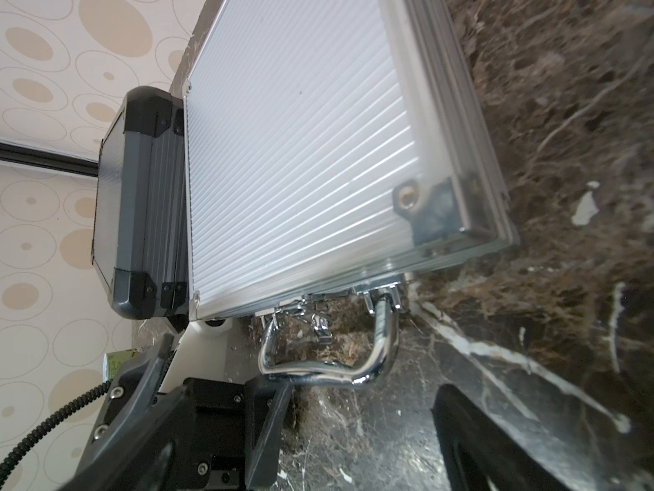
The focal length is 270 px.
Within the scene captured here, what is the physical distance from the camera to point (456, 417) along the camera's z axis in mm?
82

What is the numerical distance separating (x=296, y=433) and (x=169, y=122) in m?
0.29

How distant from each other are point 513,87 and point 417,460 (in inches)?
6.65

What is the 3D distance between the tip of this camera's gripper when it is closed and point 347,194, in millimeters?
70

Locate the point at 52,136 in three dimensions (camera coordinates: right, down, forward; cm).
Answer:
(-67.7, -25.0, 63.6)

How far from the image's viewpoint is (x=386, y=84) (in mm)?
104

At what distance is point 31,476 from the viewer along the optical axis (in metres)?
0.54

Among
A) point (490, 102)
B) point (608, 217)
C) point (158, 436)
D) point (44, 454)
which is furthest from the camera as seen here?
point (44, 454)

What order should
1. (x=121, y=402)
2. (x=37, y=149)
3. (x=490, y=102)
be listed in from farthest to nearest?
(x=37, y=149)
(x=121, y=402)
(x=490, y=102)

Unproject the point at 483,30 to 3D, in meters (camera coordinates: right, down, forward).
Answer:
(0.073, -0.094, 0.132)

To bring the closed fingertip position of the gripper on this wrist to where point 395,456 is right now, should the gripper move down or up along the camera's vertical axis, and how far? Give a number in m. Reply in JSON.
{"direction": "down", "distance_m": 0.055}

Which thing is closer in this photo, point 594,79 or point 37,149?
point 594,79

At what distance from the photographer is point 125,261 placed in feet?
0.84

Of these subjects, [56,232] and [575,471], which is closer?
[575,471]

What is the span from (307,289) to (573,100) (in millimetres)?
124

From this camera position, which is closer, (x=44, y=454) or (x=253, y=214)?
(x=253, y=214)

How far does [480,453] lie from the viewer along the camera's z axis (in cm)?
7.2

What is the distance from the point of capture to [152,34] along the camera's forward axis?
483 millimetres

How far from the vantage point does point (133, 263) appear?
0.849ft

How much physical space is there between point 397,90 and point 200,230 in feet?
0.55

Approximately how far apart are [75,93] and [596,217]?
827 mm

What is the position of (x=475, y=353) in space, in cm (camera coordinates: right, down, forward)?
(6.6, 4.5, 12.7)

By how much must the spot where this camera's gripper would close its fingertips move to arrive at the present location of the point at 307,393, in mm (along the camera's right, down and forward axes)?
(-10, 51, 106)

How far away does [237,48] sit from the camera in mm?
182

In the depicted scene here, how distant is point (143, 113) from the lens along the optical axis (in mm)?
250

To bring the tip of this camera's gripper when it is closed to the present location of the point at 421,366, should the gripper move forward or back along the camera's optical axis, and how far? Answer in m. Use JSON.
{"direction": "forward", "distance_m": 0.048}

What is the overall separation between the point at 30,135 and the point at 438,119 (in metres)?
0.95
